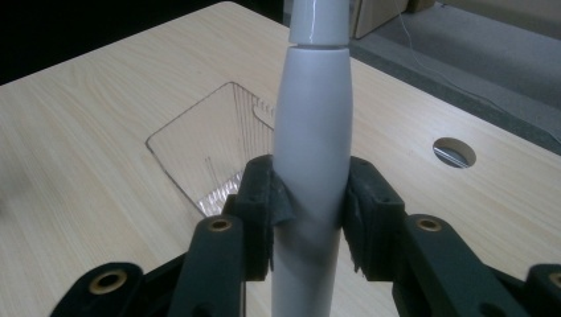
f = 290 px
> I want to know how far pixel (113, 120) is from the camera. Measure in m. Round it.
0.39
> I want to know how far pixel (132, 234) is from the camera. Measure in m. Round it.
0.28
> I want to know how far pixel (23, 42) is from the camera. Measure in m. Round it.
0.58
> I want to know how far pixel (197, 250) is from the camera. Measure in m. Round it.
0.06
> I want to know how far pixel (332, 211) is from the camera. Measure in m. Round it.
0.09
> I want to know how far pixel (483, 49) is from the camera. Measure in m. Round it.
1.84
